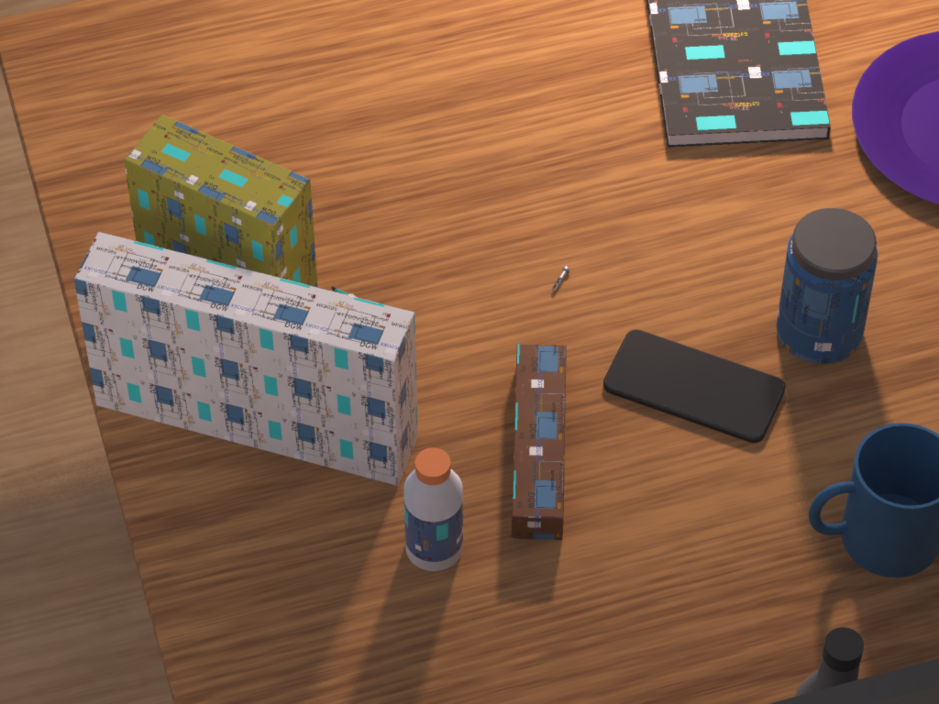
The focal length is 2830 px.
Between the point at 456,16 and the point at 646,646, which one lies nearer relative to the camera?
the point at 646,646

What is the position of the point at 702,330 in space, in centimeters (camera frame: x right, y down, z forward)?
(21.8, -2.0, 263.9)

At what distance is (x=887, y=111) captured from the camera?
2.790m

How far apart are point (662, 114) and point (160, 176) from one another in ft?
1.861

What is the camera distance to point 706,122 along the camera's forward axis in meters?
2.769

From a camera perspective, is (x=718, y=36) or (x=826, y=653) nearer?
(x=826, y=653)

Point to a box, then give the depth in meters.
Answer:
(539, 443), 2.518 meters

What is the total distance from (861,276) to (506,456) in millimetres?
357

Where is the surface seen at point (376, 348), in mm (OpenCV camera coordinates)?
(-79, -3, 2391)

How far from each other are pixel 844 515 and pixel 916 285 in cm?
29.2

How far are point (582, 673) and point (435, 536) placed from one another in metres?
0.172

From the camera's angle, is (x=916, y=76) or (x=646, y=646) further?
(x=916, y=76)

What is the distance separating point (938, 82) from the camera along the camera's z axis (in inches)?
111.00

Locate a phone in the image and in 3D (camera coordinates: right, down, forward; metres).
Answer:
(694,386), at (0.206, 0.032, 2.591)

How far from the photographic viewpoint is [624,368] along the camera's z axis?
2603mm

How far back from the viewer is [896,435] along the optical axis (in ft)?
8.045

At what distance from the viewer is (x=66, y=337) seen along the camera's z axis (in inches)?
133.36

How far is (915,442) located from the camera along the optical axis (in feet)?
8.058

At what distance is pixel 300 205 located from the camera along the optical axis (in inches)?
97.76
